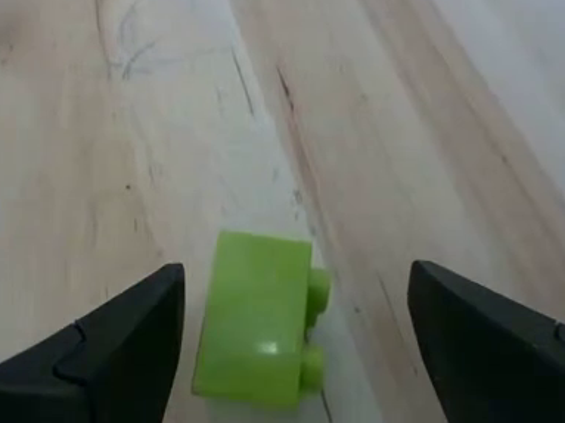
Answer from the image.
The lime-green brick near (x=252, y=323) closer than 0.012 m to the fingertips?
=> no
